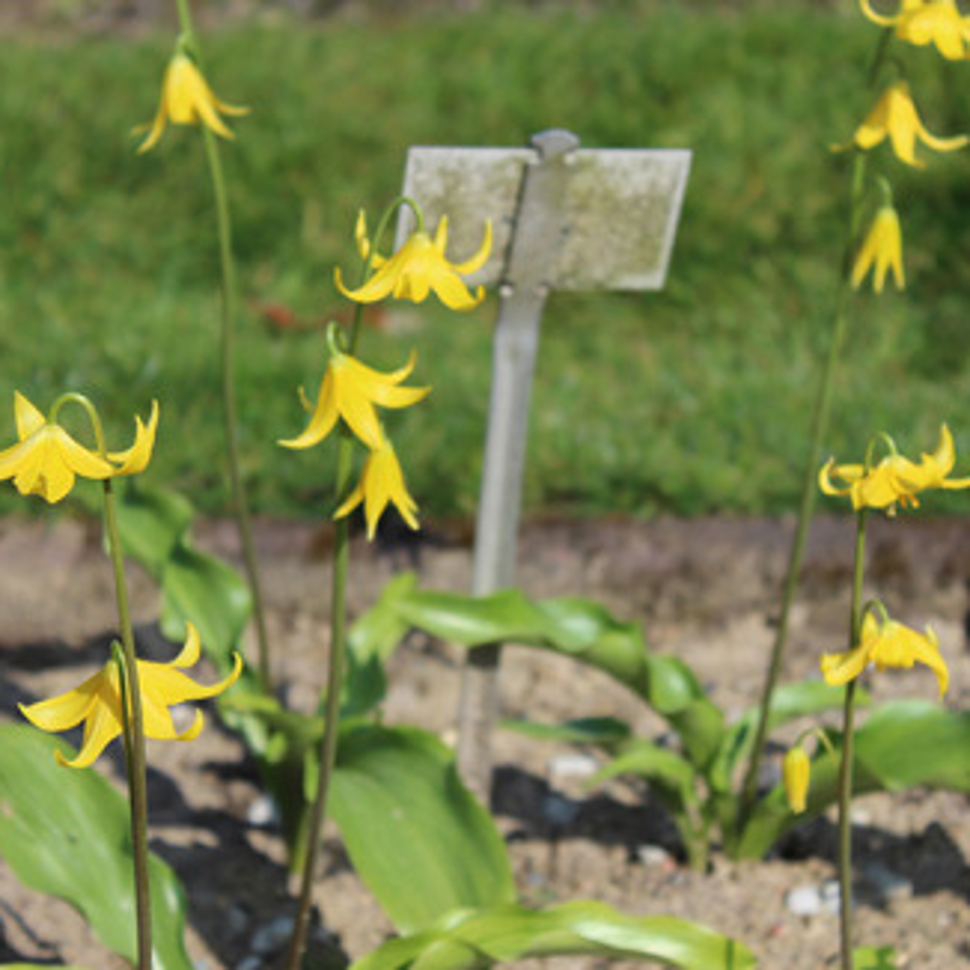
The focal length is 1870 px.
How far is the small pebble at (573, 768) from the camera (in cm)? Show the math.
Edge pixels: (548, 767), (598, 766)
True size ≈ 9.0 cm
Size in the image = √((598 - 548)² + (767 - 766)²) = 50 px
Distance = focal length · true size / size in the image = 1870 · 9.0 / 50 = 336.6 cm
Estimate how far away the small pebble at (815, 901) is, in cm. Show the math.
Edge pixels: (785, 903), (839, 897)
True size ≈ 8.4 cm
Size in the image = √((839 - 785)² + (903 - 897)²) = 54 px
Distance = focal length · true size / size in the image = 1870 · 8.4 / 54 = 290.9 cm
